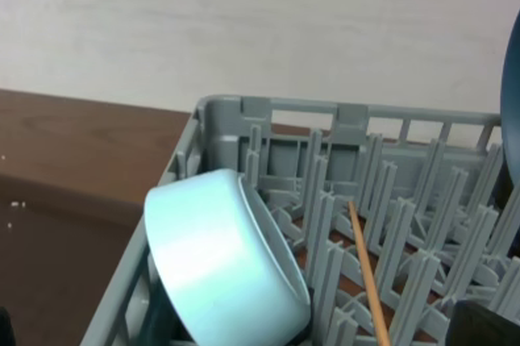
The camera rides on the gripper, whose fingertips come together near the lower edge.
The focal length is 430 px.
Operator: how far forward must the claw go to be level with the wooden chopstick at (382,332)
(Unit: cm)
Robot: ~14.2 centimeters
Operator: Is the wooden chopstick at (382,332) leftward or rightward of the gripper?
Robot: right
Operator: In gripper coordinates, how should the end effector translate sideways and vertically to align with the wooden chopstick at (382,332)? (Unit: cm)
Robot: right: 9.9 centimeters, then down: 13.3 centimeters
